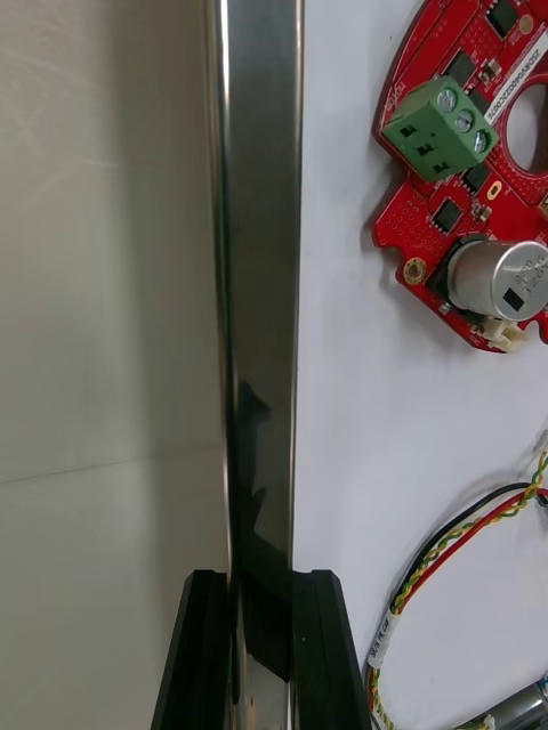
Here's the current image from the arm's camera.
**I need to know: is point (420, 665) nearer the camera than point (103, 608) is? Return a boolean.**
false

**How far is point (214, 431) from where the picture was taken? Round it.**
That's 13 centimeters.

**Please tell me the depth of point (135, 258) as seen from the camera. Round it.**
Depth: 10 centimeters.

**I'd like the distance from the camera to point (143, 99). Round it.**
It's roughly 9 centimeters from the lens.

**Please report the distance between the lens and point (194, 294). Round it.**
I'd estimate 11 centimeters.

